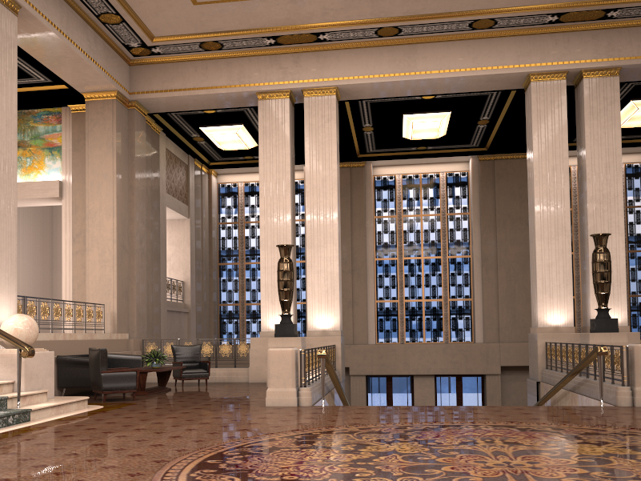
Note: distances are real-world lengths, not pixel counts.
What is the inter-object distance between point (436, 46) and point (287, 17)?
324cm

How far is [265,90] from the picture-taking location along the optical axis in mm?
15763

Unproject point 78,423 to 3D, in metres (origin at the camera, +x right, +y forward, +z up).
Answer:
(-2.80, 7.88, -2.11)

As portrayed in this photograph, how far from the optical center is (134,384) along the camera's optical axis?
1073cm

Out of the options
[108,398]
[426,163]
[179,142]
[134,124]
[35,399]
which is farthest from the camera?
[426,163]

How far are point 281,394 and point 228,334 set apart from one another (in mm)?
13276

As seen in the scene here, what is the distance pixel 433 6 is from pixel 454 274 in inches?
388

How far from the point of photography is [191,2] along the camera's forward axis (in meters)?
13.7

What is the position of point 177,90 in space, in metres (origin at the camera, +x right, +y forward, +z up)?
(-3.19, 15.91, 3.31)

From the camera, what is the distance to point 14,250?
10.9 meters

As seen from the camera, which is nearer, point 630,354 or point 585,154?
point 630,354

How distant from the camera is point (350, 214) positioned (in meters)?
22.1

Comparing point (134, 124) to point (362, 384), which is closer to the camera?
point (134, 124)

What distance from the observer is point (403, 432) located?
699 cm

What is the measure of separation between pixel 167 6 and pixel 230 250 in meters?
10.4

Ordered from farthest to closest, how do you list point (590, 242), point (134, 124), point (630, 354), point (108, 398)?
point (134, 124), point (590, 242), point (108, 398), point (630, 354)

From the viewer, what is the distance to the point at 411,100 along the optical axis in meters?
17.2

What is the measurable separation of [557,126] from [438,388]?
9.34 meters

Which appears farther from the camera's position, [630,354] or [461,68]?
[461,68]

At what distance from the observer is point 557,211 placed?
14849 millimetres

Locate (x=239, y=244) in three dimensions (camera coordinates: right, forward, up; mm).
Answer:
(-2643, 23020, -137)

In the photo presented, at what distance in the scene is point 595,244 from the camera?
13412 mm

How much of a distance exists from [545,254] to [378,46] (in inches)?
221
